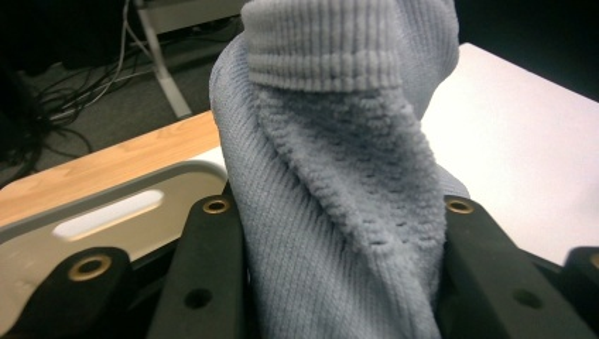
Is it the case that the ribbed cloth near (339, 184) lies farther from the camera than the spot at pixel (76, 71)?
no

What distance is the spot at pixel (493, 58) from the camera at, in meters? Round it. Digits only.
0.58

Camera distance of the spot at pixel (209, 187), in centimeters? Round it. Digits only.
28

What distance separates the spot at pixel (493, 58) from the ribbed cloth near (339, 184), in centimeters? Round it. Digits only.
66

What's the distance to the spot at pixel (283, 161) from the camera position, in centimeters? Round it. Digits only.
7

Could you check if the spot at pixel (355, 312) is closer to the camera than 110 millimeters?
yes

